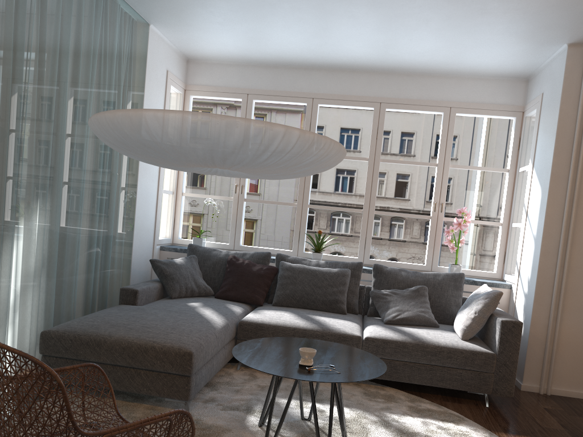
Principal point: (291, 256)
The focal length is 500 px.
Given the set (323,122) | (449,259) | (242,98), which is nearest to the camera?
(242,98)

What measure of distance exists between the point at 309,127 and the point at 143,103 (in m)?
1.68

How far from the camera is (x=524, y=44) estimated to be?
4029mm

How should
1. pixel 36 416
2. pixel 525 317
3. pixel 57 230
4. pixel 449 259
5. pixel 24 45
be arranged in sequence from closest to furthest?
pixel 36 416
pixel 24 45
pixel 57 230
pixel 525 317
pixel 449 259

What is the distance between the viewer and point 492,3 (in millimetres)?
3394

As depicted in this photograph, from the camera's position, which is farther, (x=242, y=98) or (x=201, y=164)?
(x=242, y=98)

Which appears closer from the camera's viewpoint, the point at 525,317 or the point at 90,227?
the point at 90,227

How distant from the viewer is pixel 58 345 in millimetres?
2994

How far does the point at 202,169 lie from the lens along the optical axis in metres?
3.08

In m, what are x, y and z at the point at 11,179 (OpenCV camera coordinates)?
(-1.62, -0.44, 2.91)

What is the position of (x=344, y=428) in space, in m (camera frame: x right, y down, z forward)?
(0.30, 0.96, 2.80)

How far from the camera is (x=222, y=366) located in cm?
361

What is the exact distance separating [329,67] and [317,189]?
5663 centimetres

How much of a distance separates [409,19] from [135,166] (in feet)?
8.37

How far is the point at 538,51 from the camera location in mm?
4154

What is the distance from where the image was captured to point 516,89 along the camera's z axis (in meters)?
4.91

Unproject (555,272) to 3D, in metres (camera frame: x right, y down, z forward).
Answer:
(2.13, 0.13, 4.05)

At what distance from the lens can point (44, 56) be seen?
10.1 ft

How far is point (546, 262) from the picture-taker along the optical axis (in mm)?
4064

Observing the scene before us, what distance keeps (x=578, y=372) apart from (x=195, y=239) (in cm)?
368

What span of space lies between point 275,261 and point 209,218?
197ft

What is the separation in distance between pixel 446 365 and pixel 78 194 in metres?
2.92

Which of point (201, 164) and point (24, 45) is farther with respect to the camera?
point (24, 45)
